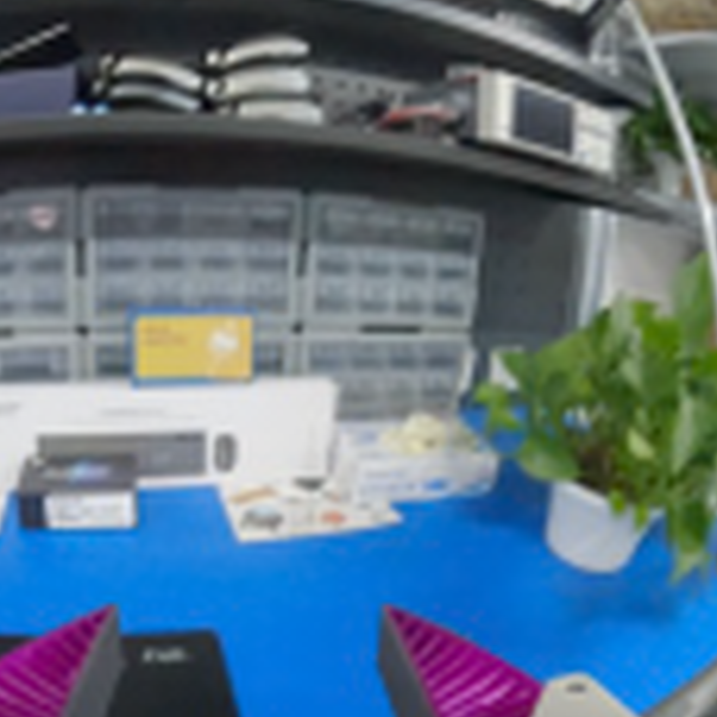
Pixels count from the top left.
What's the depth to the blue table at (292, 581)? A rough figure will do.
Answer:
54 centimetres
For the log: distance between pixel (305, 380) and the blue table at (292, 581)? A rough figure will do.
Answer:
29 centimetres
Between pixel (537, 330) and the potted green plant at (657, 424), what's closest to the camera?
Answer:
the potted green plant at (657, 424)
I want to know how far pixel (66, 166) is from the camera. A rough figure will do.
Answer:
73 centimetres
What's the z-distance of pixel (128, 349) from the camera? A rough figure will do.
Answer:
68 centimetres
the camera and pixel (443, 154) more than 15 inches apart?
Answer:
yes
